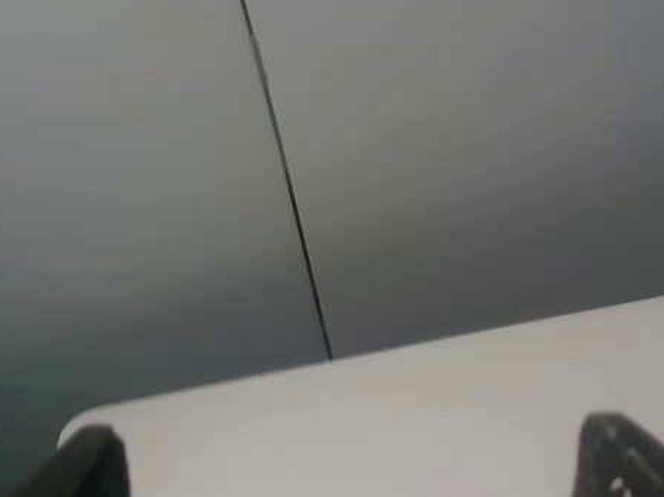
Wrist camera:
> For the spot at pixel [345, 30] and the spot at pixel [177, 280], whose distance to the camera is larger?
The spot at pixel [177, 280].
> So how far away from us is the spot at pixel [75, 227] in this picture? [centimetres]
86.3 cm.
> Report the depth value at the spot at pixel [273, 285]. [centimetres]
94.1 cm.
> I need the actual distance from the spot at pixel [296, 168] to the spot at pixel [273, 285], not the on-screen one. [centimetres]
14.7 cm.
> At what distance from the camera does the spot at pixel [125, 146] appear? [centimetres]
81.5 cm.
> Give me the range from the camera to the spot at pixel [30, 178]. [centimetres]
82.5 cm.
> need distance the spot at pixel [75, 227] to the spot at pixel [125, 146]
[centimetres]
10.6 cm.
